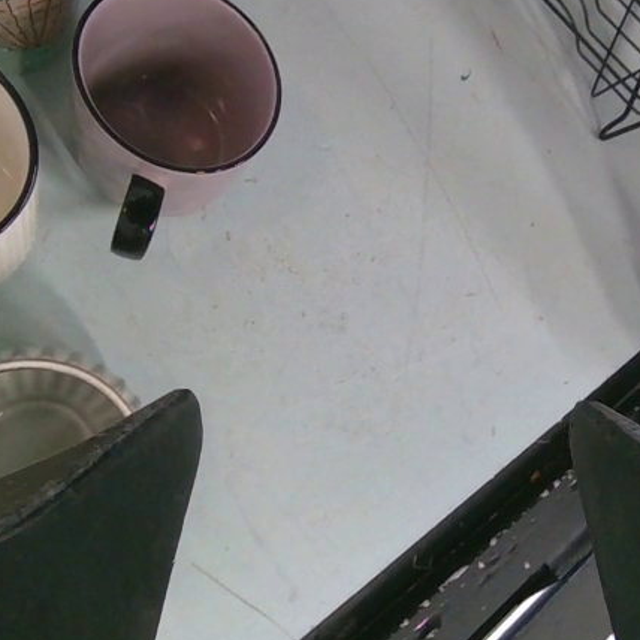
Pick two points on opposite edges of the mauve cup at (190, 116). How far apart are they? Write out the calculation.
Actual size ≈ 8.6 cm
Endpoints: (77, 120), (279, 113)
Apparent size = √((279 − 77)² + (120 − 113)²) = 202 px
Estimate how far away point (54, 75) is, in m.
0.33
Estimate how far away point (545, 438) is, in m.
0.46
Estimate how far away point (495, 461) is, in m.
0.44
